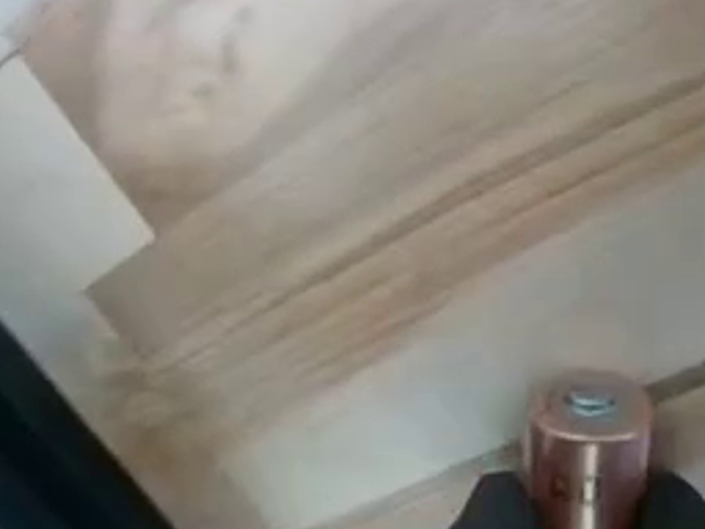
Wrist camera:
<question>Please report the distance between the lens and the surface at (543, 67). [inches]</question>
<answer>3.1 in</answer>
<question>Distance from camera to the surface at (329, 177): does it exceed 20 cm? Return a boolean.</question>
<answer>False</answer>
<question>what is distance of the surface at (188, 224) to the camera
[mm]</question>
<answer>106 mm</answer>
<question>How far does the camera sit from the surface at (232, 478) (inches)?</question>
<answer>4.8 in</answer>
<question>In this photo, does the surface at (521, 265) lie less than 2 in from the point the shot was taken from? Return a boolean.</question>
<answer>False</answer>
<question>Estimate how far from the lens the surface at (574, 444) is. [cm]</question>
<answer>8.4 cm</answer>
